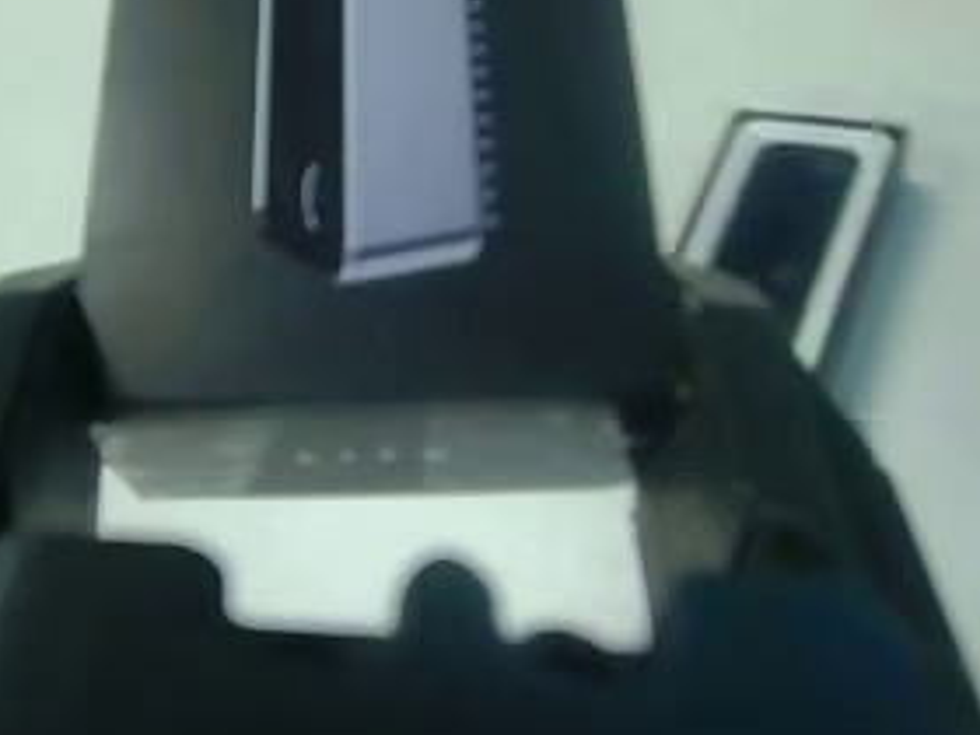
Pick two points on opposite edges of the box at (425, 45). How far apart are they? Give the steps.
True size: about 5.4 cm
Edges: (111, 69), (624, 31)
Size in pixels = sqrt((624 - 111)^2 + (69 - 31)^2) = 514 px
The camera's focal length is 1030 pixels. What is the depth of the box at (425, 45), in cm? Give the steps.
Depth = focal length * true size / size in pixels = 1030 * 5.4 / 514 = 10.8 cm
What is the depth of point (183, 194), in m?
0.104
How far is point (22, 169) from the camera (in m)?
0.440
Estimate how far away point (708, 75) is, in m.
0.345
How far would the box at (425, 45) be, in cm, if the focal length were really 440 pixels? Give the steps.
Depth = focal length * true size / size in pixels = 440 * 5.4 / 514 = 4.6 cm
